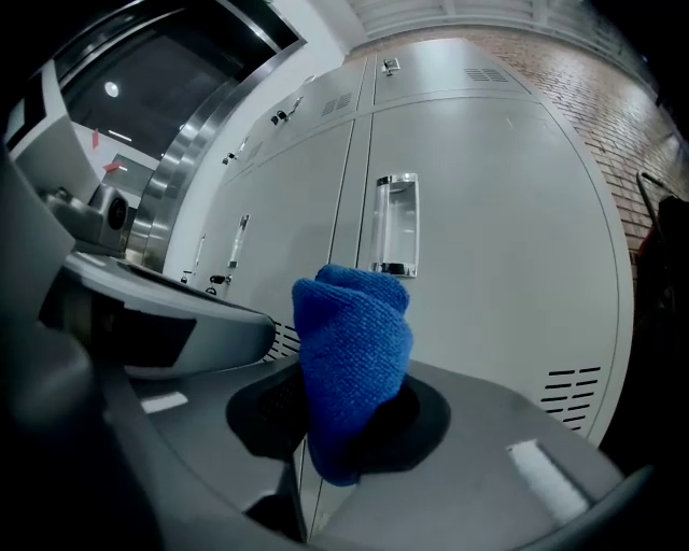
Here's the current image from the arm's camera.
1. Depth reading at point column 262, row 236?
Maybe 24.2cm.
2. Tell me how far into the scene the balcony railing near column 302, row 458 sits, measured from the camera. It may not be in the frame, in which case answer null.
null
3. Is a locker door in the frame? (yes/no)
Yes
